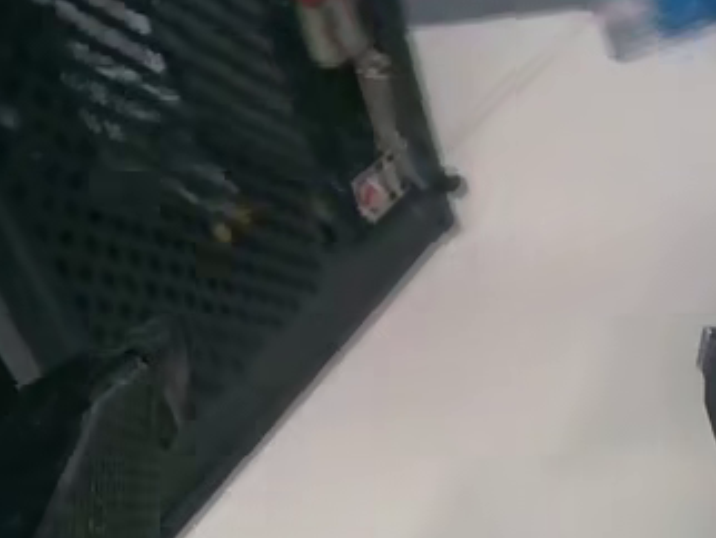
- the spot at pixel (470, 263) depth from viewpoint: 337 millimeters.
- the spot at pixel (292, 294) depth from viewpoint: 279 millimeters.
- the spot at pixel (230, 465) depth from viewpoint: 262 millimeters.
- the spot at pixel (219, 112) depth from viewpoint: 248 millimeters.
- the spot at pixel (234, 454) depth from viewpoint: 263 millimeters.
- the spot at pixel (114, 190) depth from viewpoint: 221 millimeters.
